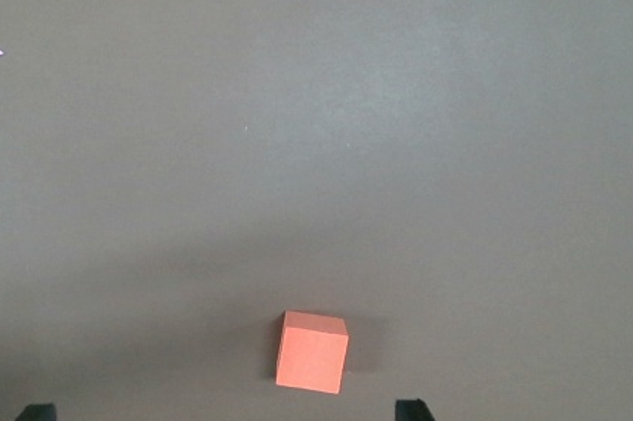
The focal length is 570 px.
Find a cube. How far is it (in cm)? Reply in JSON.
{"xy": [314, 344], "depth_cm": 55.0}
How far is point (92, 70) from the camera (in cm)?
59.6
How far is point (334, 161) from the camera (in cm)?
59.3
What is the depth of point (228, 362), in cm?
61.4
